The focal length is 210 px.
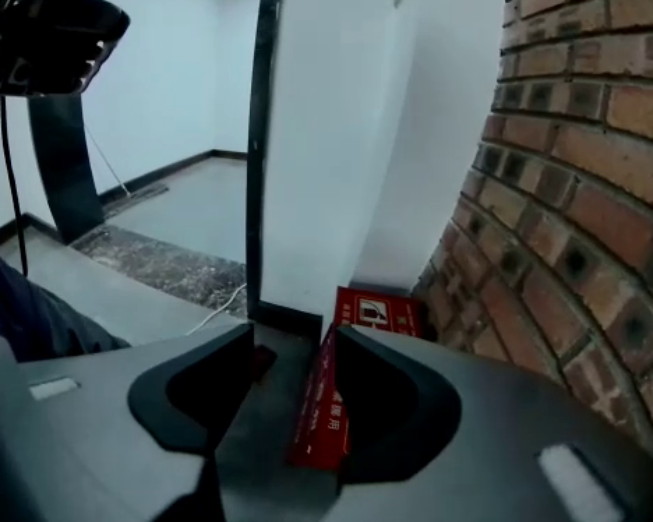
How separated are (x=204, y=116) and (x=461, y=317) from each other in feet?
13.21

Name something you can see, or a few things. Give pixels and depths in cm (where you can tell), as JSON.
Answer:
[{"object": "red fire extinguisher box", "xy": [374, 311], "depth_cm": 48.5}, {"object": "brick wall", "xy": [603, 148]}]

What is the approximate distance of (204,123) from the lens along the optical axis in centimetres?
268.8

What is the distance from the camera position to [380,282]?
588mm

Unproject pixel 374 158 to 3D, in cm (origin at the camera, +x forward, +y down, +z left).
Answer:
(50.2, -25.8, -13.0)

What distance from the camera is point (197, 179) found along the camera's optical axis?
91.73 inches

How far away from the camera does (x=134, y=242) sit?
3.962 feet

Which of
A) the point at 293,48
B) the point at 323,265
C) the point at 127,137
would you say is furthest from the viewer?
the point at 127,137

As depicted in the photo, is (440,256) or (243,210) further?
(243,210)

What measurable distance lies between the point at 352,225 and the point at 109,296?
53.08 inches

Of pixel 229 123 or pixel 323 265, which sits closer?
pixel 323 265

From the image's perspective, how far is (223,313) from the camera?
3.371 feet

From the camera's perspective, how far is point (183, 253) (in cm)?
127.4

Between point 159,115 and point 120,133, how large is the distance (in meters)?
0.66

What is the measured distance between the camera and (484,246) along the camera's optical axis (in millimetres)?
340

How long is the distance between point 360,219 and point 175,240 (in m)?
1.45

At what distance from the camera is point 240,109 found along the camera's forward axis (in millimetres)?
2789

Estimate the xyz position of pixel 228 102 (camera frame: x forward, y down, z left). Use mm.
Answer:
(2707, -2671, 1628)
